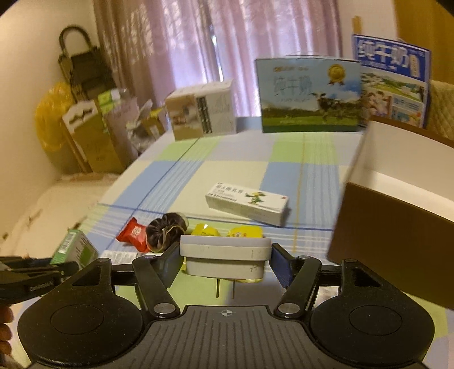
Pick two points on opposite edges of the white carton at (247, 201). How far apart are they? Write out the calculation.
Actual size ≈ 4.6 cm
Edge pixels: (244, 217), (251, 188)
Size in the image = √((251 − 244)² + (217 − 188)²) = 30 px
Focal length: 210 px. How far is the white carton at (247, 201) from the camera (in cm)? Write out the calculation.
Depth = focal length × actual size ÷ size in the image = 210 × 4.6 ÷ 30 = 32.2 cm
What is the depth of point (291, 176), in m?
0.386
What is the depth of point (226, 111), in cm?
52.9
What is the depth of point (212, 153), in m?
0.498
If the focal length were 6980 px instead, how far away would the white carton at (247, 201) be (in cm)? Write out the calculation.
Depth = focal length × actual size ÷ size in the image = 6980 × 4.6 ÷ 30 = 1070.3 cm
